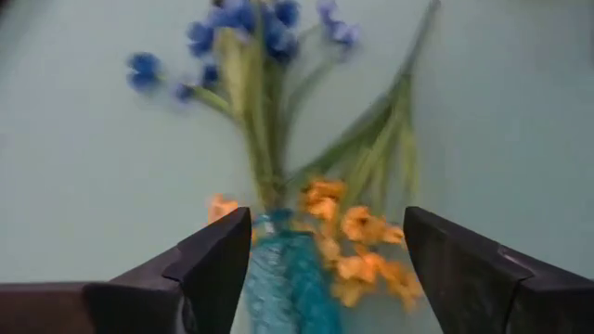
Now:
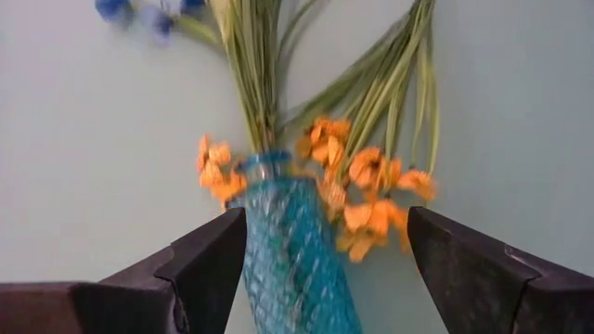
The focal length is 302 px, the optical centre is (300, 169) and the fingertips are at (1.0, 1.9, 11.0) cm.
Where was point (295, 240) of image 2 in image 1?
[297, 289]
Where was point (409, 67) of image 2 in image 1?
[392, 138]
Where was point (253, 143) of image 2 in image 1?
[260, 202]
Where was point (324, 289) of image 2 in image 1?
[321, 333]
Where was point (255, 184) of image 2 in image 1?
[263, 240]
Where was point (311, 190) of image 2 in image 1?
[310, 244]
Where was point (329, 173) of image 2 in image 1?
[325, 229]
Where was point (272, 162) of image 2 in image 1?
[278, 221]
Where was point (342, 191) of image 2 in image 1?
[336, 244]
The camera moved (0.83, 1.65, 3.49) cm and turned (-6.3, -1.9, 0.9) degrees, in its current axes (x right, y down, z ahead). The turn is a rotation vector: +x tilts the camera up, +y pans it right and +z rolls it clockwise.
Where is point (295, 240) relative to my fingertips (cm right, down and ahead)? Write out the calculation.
Match in image 1: (297, 289)
Lens distortion: small
Without the rotation = (297, 289) rotated by (6.3, 1.9, -0.9) degrees = (309, 252)
Shift in x = 309 - 295 = 14 px
Pixels from centre = 309 - 300 = 9 px
Depth = (focal length × move right - pixels from centre × move ahead) / shift = (302 × 0.83 - 9 × 3.49) / 14 = (250.66 - 31.41) / 14 = 219.25 / 14 = 15.7 cm
Right of the camera = (x - centre x) × depth / focal length = (295 - 300) × 15.7 / 302 = -0.3 cm
Down from the camera = (y - centre y) × depth / focal length = (240 - 169) × 15.7 / 302 = 3.7 cm
Offset = (right, down, depth) - fingertips = (-0.3, 3.7, 15.7) - (1.0, 1.9, 11.0) = (-1.3, 1.8, 4.7) cm
Between the fingers? no
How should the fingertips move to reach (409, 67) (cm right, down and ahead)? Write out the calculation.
Match in image 1: (392, 138)
Lens distortion: small
Without the rotation = (392, 138) rotated by (6.3, 1.9, -0.9) degrees = (404, 102)
Shift in y = 102 - 67 = 35 px
Pixels from centre = 102 - 169 = -67 px
Depth = (focal length × move down - pixels from centre × move ahead) / shift = (302 × 1.65 - (-67) × 3.49) / 35 = (498.3 - (-233.83)) / 35 = 732.13 / 35 = 20.9 cm
Right of the camera ≈ 7.7 cm
Down from the camera ≈ -7.2 cm
Offset = (right, down, depth) - fingertips = (7.7, -7.2, 20.9) - (1.0, 1.9, 11.0) = (6.7, -9.1, 9.9) cm
Between the fingers? no
